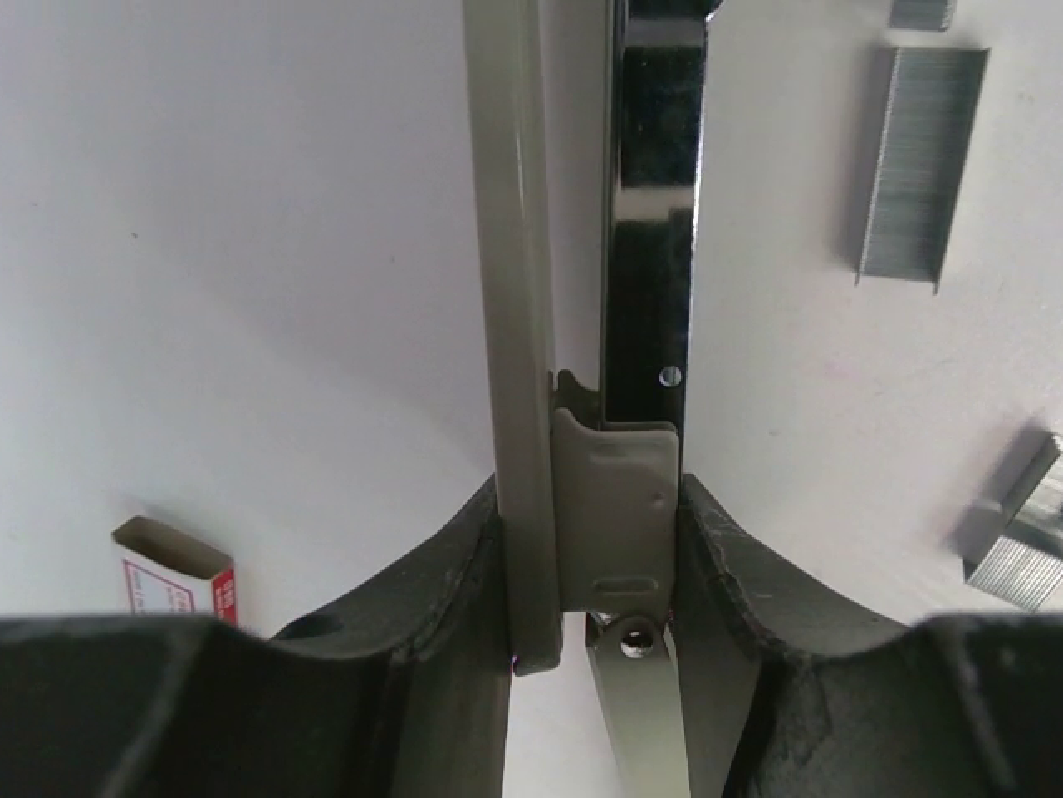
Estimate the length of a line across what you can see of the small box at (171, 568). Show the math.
Actual span ≈ 3.6 cm
Edges: (122, 564), (233, 575)
Span in pixels = √((233 - 122)² + (575 - 564)²) = 112 px
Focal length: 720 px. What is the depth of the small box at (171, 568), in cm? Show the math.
Distance = focal length × actual span / span in pixels = 720 × 3.6 / 112 = 23.1 cm
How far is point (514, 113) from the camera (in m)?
0.092
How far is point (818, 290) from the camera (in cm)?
12.6
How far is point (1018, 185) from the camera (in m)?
0.109
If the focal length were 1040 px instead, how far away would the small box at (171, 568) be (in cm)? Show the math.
Distance = focal length × actual span / span in pixels = 1040 × 3.6 / 112 = 33.4 cm
